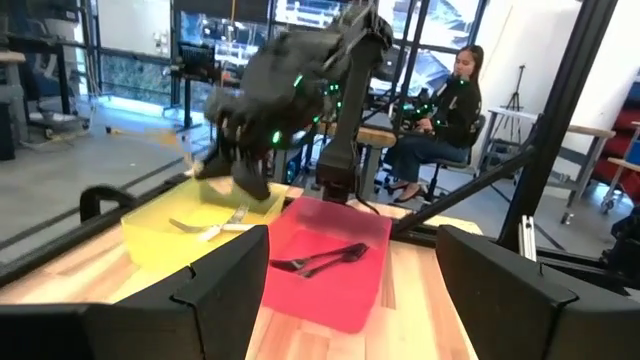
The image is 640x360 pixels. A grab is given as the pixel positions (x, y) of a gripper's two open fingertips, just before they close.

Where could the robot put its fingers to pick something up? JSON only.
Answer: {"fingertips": [[354, 290], [388, 320]]}

